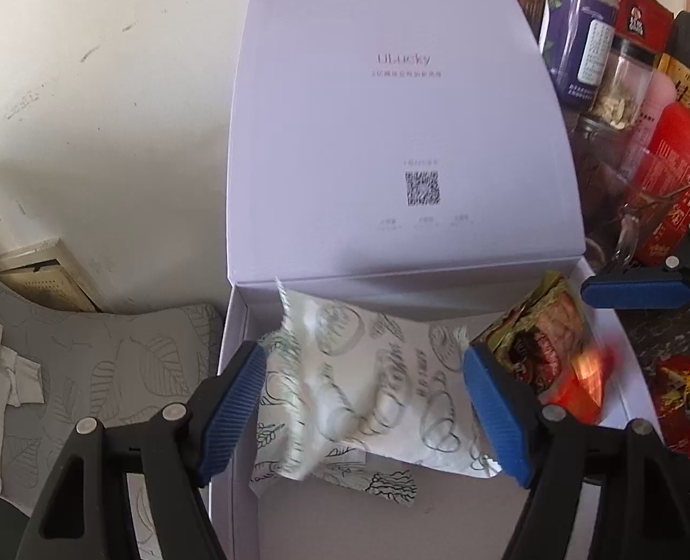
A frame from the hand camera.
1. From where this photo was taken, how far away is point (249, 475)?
Approx. 14.4 centimeters
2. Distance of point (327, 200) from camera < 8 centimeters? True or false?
False
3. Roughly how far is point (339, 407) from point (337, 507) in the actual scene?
Approx. 8.1 centimeters
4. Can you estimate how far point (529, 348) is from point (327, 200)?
Approx. 13.3 centimeters
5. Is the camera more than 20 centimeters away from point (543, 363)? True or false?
False
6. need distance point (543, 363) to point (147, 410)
Approx. 57.1 centimeters
